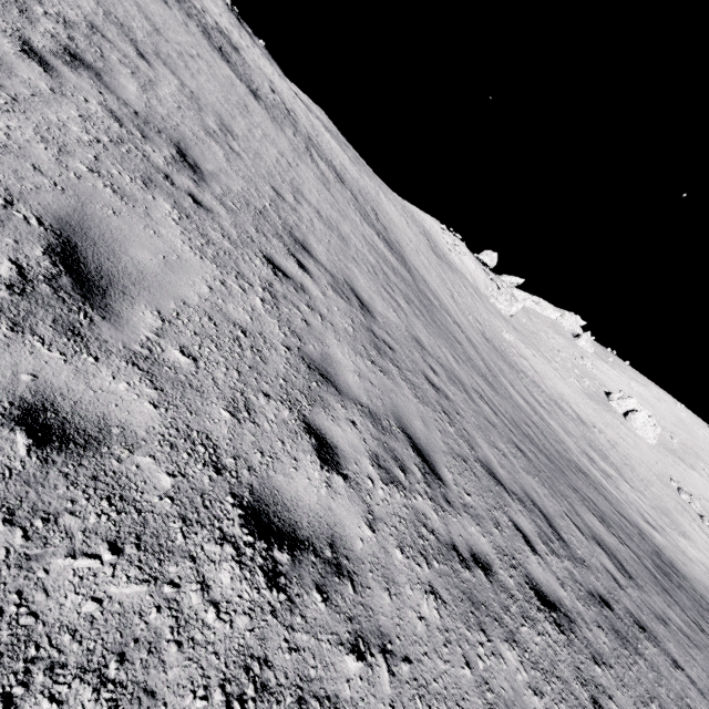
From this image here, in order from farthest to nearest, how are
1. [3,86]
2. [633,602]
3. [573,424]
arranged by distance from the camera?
[573,424]
[633,602]
[3,86]

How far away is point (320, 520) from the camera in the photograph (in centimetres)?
265

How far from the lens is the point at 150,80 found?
6879 millimetres

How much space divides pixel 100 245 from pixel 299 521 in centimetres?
271

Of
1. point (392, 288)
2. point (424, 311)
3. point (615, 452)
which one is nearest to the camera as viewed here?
point (392, 288)

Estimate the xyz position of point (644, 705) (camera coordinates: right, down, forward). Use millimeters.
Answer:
(3620, 4381, 4430)

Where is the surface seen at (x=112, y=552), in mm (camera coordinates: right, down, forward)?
(-1096, 895, 1604)

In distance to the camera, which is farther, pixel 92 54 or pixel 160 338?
pixel 92 54

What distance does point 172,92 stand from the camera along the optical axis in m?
7.43

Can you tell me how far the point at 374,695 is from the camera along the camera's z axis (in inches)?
79.7

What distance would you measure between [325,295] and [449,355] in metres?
6.62

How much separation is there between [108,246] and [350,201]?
51.7 ft

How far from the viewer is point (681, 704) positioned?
5.37 m

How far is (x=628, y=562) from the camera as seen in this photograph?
993 centimetres

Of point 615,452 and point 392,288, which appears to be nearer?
point 392,288

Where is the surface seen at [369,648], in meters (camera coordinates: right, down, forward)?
(0.09, 1.83, 2.21)

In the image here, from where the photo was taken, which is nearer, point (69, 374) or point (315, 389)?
point (69, 374)

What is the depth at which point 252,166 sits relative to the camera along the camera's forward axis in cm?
845

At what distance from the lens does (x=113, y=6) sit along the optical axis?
319 inches

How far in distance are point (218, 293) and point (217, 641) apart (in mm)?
3018

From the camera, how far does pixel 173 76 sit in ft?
27.0

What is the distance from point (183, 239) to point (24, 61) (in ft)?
8.98

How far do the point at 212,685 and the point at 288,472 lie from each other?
1.32m
